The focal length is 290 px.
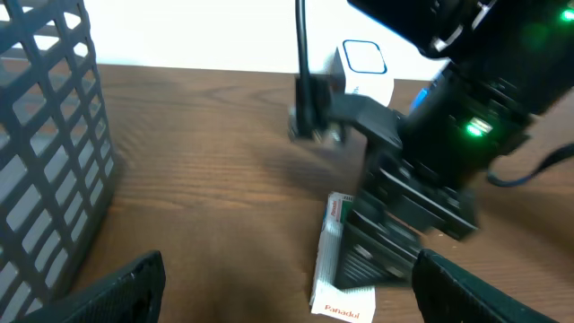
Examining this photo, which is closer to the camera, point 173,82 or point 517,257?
point 517,257

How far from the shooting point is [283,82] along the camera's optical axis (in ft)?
1.866

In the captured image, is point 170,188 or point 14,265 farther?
point 170,188

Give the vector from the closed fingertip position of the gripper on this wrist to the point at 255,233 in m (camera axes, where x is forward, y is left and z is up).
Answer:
(0.213, 0.035, -0.042)

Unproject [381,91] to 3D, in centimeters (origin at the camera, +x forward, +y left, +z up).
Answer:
(49.7, -15.8, 12.0)

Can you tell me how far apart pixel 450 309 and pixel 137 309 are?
0.085 metres

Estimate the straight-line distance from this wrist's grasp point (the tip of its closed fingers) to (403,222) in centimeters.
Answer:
10.8

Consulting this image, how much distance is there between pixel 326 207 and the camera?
13.64 inches

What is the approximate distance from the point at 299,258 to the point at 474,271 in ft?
0.622

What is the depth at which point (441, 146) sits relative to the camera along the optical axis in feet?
0.555

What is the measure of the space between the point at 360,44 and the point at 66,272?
1.722ft

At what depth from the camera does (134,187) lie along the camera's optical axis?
333 mm

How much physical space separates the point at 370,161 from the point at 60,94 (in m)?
0.207

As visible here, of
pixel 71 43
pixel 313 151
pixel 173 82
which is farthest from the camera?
pixel 173 82

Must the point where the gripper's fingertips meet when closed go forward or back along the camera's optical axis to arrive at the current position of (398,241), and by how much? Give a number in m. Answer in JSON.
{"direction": "forward", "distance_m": 0.076}

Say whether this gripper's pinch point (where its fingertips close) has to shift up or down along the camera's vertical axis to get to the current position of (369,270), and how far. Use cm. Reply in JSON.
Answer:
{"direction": "down", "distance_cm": 3.8}

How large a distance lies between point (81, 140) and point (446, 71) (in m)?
0.260

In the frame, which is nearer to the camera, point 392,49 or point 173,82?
point 173,82

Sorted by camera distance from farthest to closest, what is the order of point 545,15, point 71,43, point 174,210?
point 174,210
point 71,43
point 545,15

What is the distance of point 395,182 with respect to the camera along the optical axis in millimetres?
166

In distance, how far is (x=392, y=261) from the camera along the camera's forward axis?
0.177 meters

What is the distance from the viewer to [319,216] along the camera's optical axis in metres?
0.336

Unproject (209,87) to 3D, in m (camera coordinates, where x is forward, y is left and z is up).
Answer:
(0.521, 0.143, 0.134)

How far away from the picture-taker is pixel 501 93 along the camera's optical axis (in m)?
0.146

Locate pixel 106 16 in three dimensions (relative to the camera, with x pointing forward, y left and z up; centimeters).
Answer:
(49.7, 31.6, 25.2)

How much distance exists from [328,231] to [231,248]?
99mm

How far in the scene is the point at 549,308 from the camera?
28.7 cm
